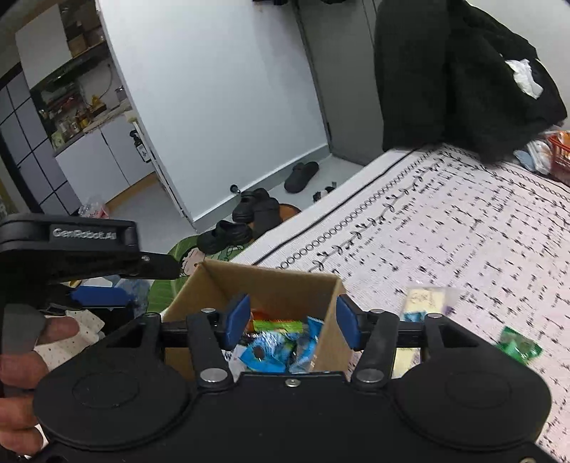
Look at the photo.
- distance camera to the surface at (315, 178): 56.9 inches.
- the surface at (166, 184) farther than the surface at (412, 137) by: 36.6 inches.
- Distance (the surface at (315, 178), the surface at (166, 184)): 33.5 inches.
- farther one between the surface at (422, 92) and the surface at (514, 243): The surface at (422, 92).
